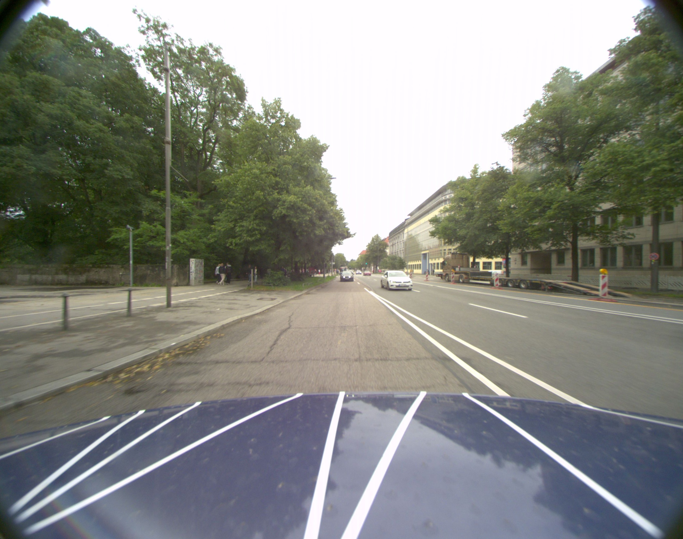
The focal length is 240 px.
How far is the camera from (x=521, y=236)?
2474cm

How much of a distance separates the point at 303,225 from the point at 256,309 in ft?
25.5

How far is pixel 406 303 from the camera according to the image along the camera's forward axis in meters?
11.0

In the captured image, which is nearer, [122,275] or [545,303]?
[545,303]

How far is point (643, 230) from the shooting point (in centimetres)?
2096

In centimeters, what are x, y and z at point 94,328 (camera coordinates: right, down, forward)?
(-638, 146, 617)

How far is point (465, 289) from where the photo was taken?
16813 millimetres

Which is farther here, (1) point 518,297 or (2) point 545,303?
(1) point 518,297

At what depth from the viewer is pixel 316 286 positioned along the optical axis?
21.8 meters

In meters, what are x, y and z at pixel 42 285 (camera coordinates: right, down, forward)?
(-20.49, 0.90, 16.36)

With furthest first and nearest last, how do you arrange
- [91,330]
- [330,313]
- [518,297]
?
[518,297]
[330,313]
[91,330]

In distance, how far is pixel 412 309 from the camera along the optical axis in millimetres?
9433

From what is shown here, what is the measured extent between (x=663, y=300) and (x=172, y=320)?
39.3 feet

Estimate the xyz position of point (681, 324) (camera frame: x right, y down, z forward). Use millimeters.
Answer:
(6565, 1010, 4655)

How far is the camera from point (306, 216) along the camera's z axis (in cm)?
1592

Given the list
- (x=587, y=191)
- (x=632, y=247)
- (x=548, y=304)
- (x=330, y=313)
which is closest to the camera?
(x=330, y=313)

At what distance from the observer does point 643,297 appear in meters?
5.36

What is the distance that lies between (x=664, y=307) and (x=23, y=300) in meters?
20.4

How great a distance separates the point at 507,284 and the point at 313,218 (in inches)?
713

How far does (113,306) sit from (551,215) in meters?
25.6

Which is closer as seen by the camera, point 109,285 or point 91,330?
point 91,330

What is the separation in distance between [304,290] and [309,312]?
7.91m

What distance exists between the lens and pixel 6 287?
16.1m
